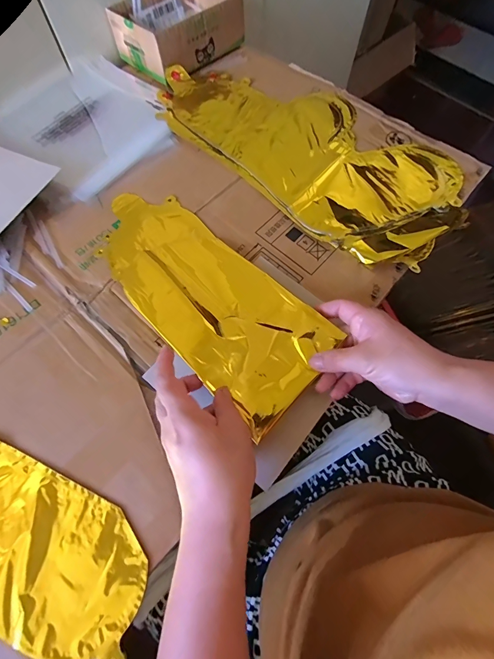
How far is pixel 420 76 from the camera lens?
161.3 cm

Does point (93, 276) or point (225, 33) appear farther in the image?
point (225, 33)

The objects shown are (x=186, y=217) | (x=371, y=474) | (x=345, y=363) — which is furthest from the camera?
(x=371, y=474)

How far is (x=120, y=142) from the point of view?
47.8 centimetres

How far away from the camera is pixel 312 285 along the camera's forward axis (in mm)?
387

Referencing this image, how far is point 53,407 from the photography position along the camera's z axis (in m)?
0.330

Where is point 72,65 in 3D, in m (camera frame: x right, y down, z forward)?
(-0.286, -0.433, 0.529)

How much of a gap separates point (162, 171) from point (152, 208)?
6.8 centimetres

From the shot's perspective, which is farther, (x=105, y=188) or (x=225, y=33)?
(x=225, y=33)

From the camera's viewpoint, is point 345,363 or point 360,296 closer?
point 345,363

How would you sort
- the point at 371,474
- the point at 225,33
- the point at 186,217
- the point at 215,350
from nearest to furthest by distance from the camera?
the point at 215,350 → the point at 186,217 → the point at 371,474 → the point at 225,33

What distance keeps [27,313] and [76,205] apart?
0.157m

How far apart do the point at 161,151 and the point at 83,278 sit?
0.225 meters

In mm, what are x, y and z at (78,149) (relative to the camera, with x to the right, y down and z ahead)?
(-243, -261, 471)

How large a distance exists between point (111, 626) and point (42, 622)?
0.054 meters

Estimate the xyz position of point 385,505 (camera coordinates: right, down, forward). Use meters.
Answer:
(0.150, 0.189, 0.367)

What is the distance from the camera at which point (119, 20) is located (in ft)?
1.654

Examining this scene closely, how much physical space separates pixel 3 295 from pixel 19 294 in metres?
0.017

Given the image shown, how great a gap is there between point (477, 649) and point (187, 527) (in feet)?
0.553

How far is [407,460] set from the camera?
49.1 cm

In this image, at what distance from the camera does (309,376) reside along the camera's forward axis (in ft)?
1.092

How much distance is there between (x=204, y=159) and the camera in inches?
17.98

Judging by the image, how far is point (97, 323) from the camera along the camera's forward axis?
0.368 metres
